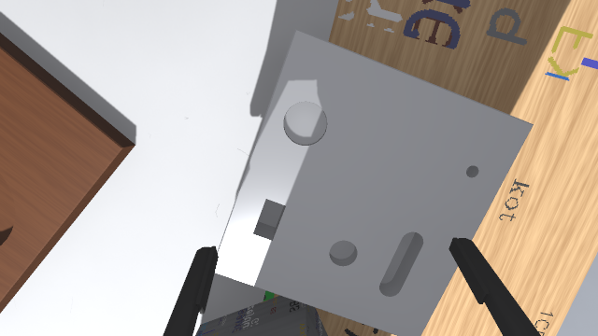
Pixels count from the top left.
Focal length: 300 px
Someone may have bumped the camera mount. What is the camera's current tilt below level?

79 degrees

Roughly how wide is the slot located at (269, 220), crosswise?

0.8 cm

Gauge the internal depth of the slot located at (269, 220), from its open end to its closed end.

1.3 cm

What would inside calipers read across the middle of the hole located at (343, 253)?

1.1 cm

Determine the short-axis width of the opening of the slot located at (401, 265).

0.9 cm

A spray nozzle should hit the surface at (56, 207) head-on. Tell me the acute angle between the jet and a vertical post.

0 degrees

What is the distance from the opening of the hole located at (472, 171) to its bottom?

0.7 cm

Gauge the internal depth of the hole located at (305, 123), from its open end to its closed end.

0.3 cm

